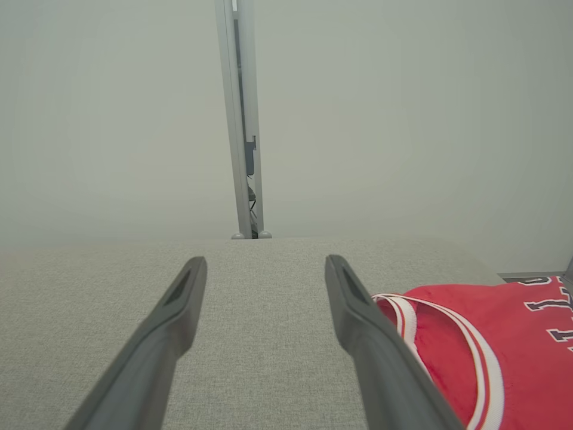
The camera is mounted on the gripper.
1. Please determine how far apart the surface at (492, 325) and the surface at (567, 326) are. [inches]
Roughly 2.6 in
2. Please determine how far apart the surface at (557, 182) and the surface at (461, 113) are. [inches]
Roughly 13.5 in
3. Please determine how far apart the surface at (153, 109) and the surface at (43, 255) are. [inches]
Roughly 15.7 in
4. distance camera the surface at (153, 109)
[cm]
Roughly 68.6 cm
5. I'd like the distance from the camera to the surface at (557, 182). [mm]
Roughly 808 mm
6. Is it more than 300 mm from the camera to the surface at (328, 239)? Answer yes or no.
Yes
